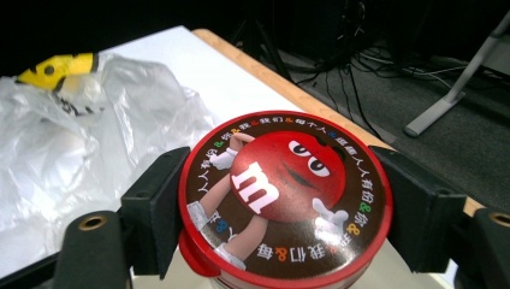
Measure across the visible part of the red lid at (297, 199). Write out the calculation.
Real size ≈ 6.1 cm
Opposite edges: (179, 199), (391, 199)
Size in the image = 391 - 179 = 212 px
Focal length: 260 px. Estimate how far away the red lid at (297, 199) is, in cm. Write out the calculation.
Distance from the camera = focal length * real size / size in the image = 260 * 6.1 / 212 = 7.5 cm
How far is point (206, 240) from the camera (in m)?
0.07
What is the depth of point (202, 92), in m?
0.41
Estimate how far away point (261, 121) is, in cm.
9.6
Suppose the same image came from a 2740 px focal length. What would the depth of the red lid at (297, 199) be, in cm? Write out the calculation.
Distance from the camera = focal length * real size / size in the image = 2740 * 6.1 / 212 = 78.8 cm
